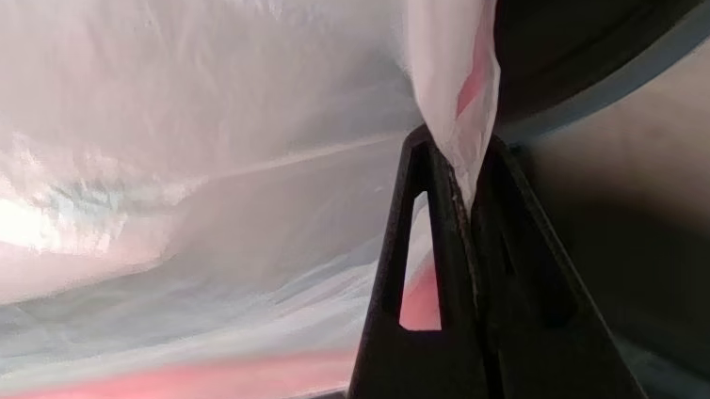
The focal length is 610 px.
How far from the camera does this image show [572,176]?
53.3cm

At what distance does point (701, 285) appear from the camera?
0.47m

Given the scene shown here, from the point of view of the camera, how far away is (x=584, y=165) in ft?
1.70

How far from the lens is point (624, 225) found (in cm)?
52.1

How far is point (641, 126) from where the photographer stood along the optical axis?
461 mm

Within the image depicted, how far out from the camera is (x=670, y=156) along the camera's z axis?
473 mm

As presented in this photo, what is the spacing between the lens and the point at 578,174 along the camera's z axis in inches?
20.77
